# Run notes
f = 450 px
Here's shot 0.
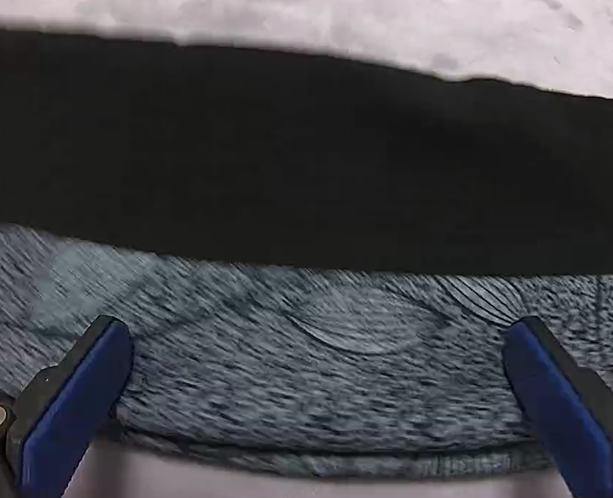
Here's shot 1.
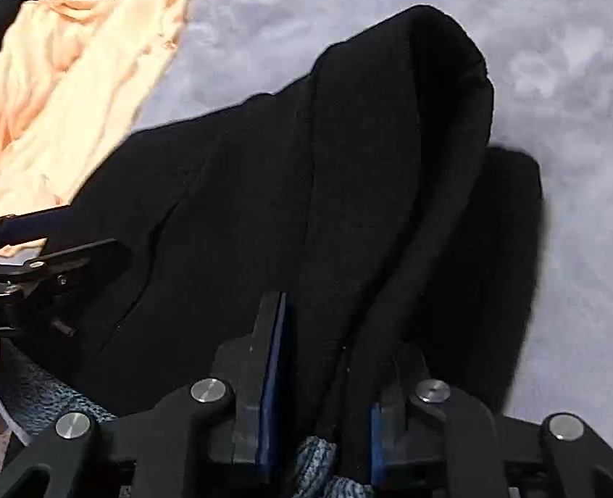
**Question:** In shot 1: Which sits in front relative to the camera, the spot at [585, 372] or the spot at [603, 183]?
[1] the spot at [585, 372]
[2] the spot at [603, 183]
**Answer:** [1] the spot at [585, 372]

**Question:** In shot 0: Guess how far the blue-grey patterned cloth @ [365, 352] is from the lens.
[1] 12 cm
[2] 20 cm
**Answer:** [1] 12 cm

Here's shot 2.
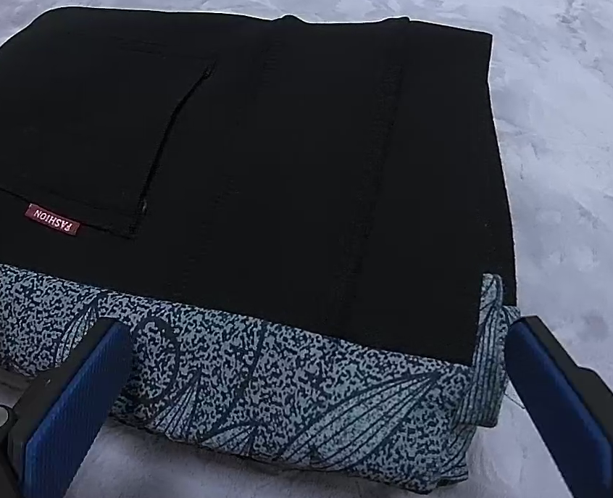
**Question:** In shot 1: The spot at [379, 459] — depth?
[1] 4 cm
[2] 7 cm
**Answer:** [2] 7 cm

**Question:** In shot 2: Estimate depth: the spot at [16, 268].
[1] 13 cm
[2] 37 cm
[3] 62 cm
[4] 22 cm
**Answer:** [1] 13 cm

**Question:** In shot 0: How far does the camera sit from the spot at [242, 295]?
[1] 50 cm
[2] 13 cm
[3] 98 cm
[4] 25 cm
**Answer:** [2] 13 cm

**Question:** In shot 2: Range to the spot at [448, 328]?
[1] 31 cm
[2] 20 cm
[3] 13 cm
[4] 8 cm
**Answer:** [3] 13 cm

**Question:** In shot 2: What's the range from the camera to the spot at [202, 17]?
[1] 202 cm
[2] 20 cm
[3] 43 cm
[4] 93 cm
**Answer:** [2] 20 cm

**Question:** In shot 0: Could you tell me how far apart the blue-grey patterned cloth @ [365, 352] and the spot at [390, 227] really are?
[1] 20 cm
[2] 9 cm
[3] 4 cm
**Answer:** [3] 4 cm

